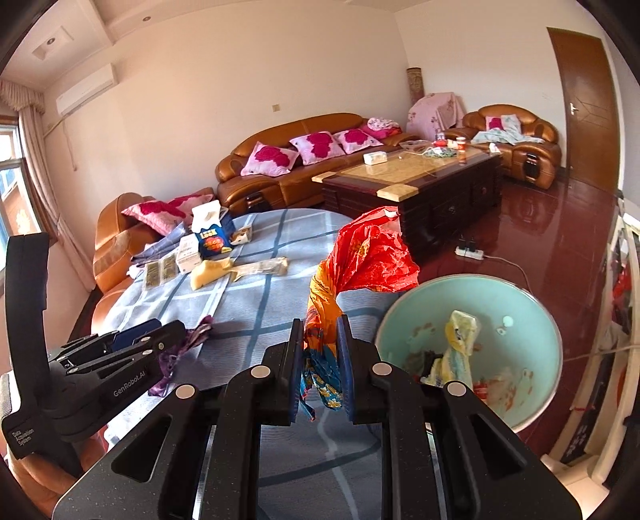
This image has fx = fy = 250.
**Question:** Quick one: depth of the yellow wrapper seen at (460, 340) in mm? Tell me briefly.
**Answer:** 273 mm, roughly.

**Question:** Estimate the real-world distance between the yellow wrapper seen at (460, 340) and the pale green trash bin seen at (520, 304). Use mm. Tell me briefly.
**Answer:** My estimate is 96 mm.

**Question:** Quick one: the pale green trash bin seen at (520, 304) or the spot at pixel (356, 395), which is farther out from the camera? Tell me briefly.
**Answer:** The pale green trash bin seen at (520, 304) is deeper.

